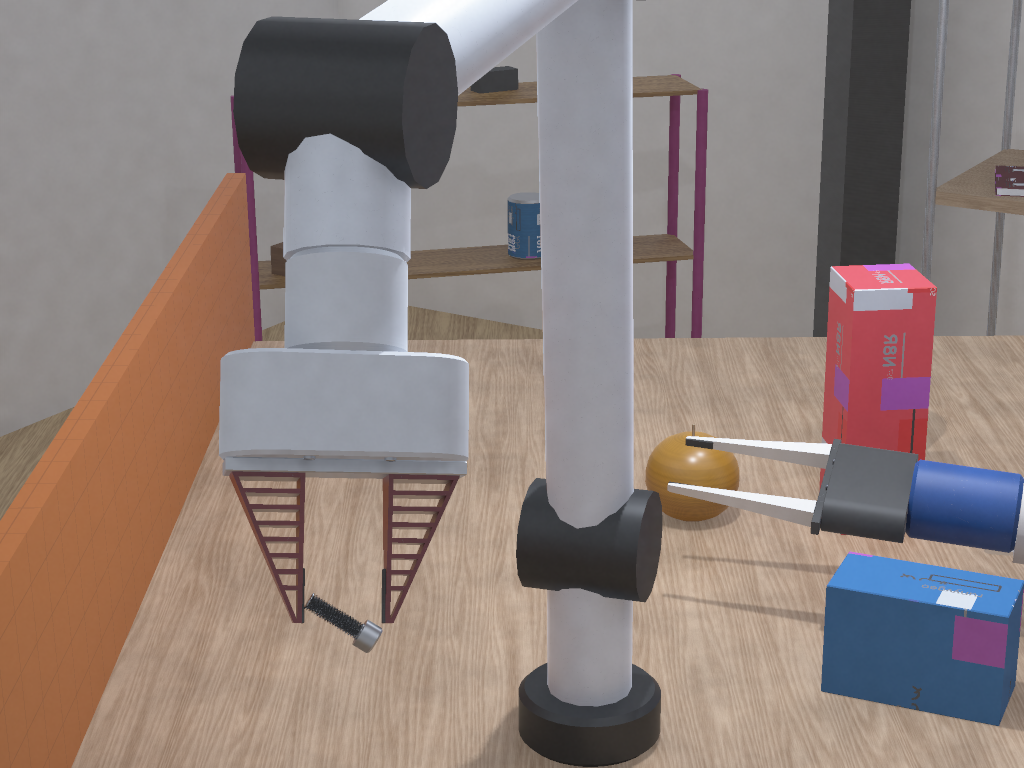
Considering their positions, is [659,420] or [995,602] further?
[659,420]

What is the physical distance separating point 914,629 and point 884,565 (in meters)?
0.060

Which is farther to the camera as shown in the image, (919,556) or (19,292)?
(19,292)

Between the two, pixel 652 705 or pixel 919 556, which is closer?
pixel 652 705

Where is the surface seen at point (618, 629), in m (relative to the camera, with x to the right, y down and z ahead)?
(0.068, 0.156, 1.182)

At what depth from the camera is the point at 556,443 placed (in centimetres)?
113.9

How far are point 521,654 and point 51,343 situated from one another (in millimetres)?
3223

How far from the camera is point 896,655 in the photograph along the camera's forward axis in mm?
1249

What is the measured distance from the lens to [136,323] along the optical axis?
1478 mm

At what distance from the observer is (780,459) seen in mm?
1415

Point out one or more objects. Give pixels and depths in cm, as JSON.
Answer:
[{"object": "bolt", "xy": [347, 624], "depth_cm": 78.1}]

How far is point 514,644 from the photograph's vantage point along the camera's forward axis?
1351 millimetres

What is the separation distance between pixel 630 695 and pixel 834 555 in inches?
13.60

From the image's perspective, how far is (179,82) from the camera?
15.025ft

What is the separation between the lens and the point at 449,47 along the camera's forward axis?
2.698 feet

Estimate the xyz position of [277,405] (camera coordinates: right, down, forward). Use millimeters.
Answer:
(-97, 9, 767)

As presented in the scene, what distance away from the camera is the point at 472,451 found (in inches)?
67.57

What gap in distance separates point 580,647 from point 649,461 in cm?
39.1
